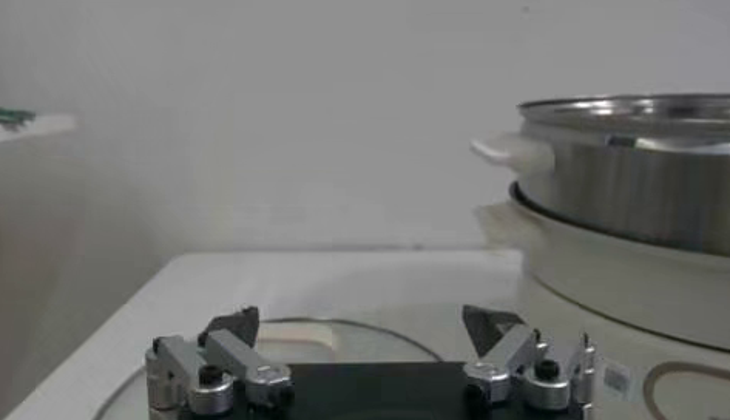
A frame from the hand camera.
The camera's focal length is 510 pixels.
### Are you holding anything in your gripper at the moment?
No, my gripper is open and there is nothing between its fingers.

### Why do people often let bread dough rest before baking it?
Resting gives the yeast time to make gas, so the dough rises and the bread turns out lighter.

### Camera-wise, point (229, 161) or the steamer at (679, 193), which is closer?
The steamer at (679, 193) is nearer.

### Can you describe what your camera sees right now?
My two gripper fingers are at the bottom of the view, open above a white surface. To the right is a round, stacked cooking appliance with a metal upper section and a pale lower part, and a round, clear lid-like object lies behind my gripper. The wall in the background is plain and pale.

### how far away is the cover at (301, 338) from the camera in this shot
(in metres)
0.356 m from the camera.

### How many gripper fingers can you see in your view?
Two fingers.

